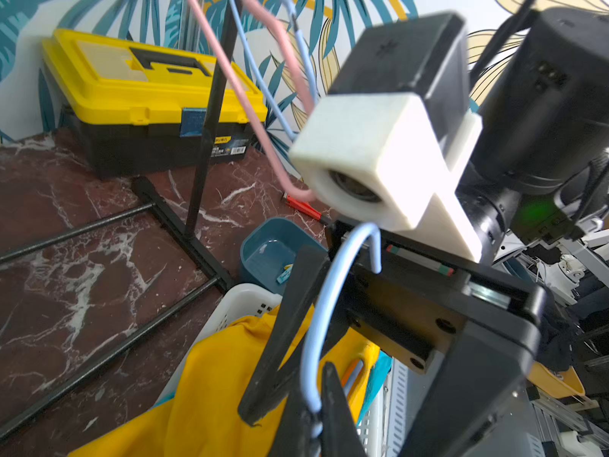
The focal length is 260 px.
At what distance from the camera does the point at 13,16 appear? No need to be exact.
About 40 cm.
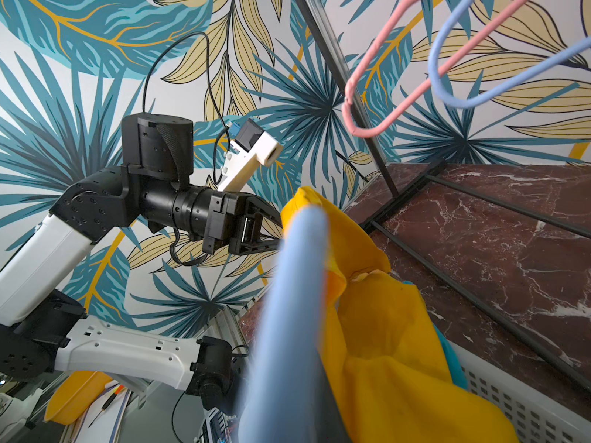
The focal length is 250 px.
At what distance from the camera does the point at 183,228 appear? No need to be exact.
About 30 cm.
